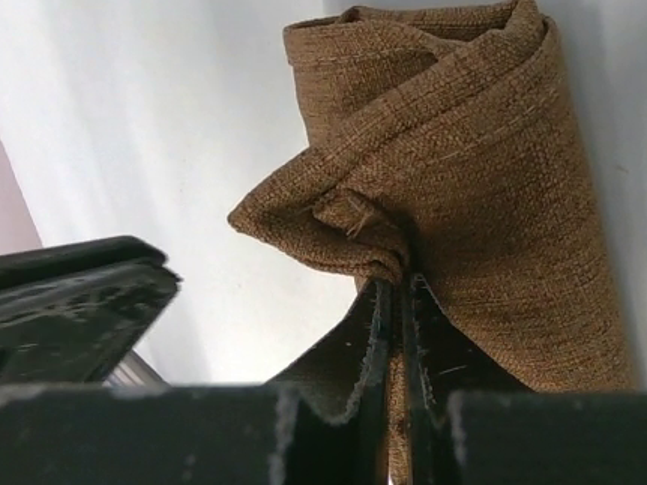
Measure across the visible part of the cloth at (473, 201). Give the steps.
Actual span ≈ 7.6 cm
Endpoints: (274, 245), (589, 177)
Span in pixels = √((589 − 274)² + (245 − 177)²) = 322 px
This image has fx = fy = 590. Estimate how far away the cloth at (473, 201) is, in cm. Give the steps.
Depth = focal length × actual span / span in pixels = 590 × 7.6 / 322 = 13.9 cm
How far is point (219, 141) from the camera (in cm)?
25.9
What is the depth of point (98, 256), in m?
0.138
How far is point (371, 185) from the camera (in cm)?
13.5
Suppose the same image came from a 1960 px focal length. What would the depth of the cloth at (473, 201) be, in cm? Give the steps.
Depth = focal length × actual span / span in pixels = 1960 × 7.6 / 322 = 46.3 cm
